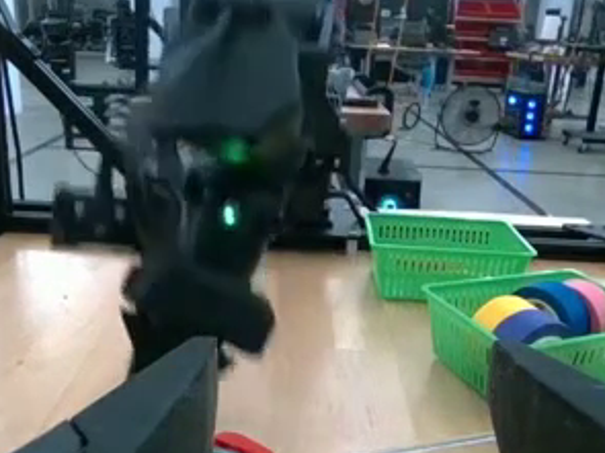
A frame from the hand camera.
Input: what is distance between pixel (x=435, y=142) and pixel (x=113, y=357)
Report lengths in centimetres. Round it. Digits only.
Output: 428
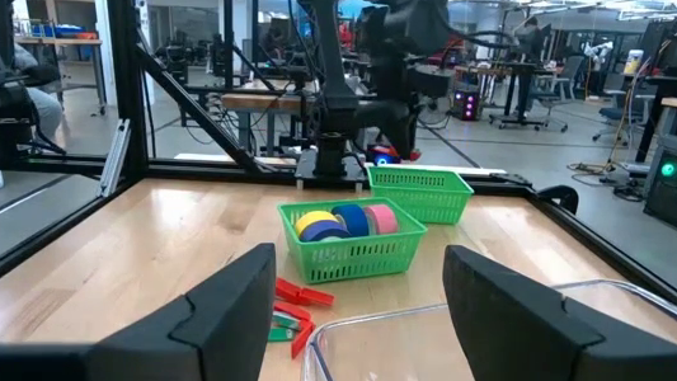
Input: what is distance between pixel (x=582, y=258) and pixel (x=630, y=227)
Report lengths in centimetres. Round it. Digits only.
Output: 284
